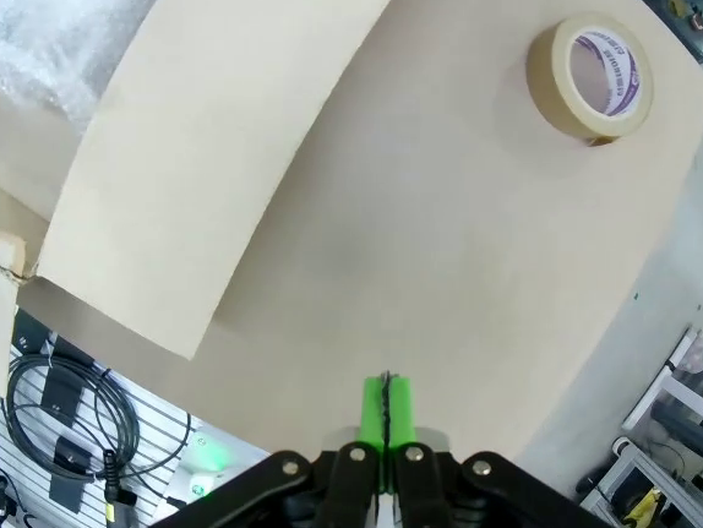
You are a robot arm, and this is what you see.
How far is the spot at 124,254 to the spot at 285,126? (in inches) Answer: Somewhere around 5.0 in.
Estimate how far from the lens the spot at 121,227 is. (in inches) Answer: Roughly 9.5 in.
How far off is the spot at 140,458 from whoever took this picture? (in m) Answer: About 0.547 m.
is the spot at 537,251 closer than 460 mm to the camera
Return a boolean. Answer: True
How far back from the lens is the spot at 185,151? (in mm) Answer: Somewhere near 234 mm.
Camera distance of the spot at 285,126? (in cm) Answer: I'd say 23.5 cm.
